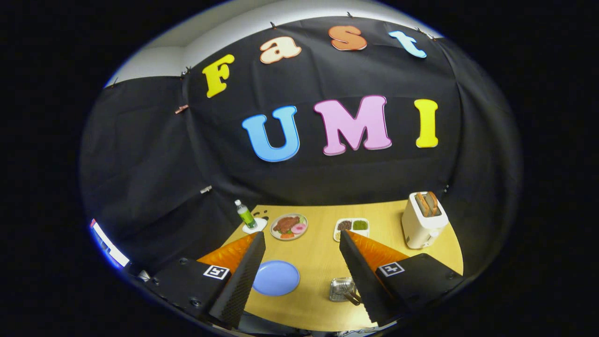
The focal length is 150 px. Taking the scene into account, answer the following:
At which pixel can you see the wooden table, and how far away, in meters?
[323, 262], 0.494 meters

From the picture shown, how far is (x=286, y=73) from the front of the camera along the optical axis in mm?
604

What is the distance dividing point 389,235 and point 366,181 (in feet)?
1.189

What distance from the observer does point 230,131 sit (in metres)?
0.831

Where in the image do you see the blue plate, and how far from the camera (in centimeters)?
(276, 278), 44.0 centimeters

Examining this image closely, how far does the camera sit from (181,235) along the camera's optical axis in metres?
0.707

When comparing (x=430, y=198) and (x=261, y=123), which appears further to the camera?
(x=261, y=123)

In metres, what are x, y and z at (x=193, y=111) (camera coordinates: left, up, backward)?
(0.808, 0.532, -0.819)

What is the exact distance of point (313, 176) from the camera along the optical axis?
2.787ft

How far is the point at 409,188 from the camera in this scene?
2.425ft

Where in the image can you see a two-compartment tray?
(352, 228)

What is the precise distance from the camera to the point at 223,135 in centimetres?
85.4

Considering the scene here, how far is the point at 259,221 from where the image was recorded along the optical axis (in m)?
0.833

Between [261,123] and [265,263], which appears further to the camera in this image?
[261,123]

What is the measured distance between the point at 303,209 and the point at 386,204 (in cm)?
49.3

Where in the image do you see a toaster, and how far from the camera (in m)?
(423, 220), 0.367 m

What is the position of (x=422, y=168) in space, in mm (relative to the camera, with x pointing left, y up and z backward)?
(-662, 41, -666)

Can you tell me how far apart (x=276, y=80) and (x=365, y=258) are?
2.774ft

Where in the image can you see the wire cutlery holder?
[341,288]

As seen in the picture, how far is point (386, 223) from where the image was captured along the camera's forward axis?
604 millimetres

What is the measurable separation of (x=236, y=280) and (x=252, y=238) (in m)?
0.064

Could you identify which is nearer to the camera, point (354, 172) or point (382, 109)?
point (382, 109)

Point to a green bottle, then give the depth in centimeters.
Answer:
(245,215), 73.0 centimeters
